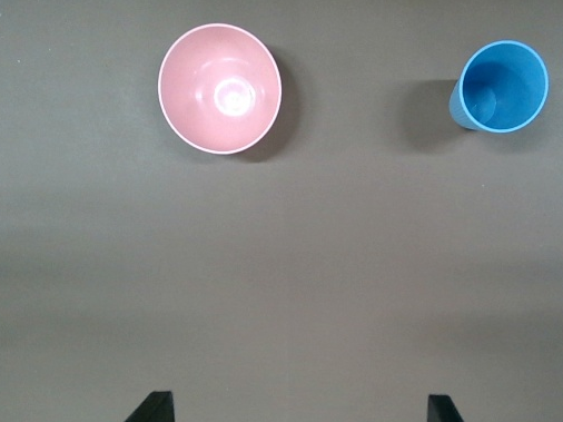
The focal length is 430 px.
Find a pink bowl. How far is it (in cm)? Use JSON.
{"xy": [220, 78], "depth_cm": 50.2}
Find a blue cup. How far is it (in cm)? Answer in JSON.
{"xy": [500, 94], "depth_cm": 48.7}
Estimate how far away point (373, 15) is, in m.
0.490
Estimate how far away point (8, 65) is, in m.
0.518
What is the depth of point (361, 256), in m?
0.539
